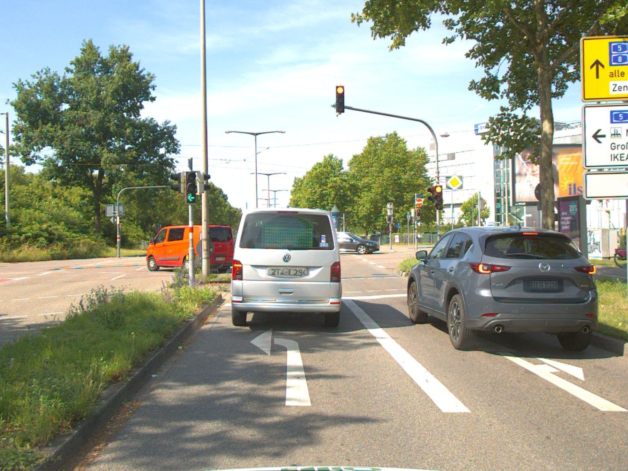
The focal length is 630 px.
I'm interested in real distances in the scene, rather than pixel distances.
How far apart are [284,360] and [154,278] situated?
56.3ft

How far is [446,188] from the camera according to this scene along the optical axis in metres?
22.1

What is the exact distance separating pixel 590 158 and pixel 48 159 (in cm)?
5711

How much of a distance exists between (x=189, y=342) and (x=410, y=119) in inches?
575

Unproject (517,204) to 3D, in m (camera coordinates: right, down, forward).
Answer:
(9.94, -1.46, 31.19)

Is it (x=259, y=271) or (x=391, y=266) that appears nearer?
(x=259, y=271)

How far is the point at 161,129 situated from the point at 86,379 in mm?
68504

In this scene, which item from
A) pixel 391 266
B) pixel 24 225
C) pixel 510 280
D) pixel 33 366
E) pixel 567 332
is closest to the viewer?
pixel 33 366

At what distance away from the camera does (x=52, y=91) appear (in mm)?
64723

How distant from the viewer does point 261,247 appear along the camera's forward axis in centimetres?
988

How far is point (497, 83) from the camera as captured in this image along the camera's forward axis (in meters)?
16.0

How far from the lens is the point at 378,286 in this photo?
19450mm

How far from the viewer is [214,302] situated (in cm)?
1328

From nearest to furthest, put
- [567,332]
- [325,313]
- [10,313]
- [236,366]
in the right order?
[236,366] → [567,332] → [325,313] → [10,313]

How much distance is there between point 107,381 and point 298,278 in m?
4.51

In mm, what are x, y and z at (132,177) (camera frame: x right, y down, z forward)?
(-18203, -5556, 62980)

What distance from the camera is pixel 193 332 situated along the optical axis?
9947 mm

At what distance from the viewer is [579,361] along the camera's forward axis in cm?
807

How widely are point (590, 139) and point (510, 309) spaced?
18.0ft

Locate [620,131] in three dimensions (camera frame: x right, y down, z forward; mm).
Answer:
(5727, -1861, 11998)

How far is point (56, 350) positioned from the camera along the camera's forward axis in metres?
6.88

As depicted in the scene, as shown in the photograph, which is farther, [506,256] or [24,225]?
[24,225]

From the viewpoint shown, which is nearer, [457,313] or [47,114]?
[457,313]
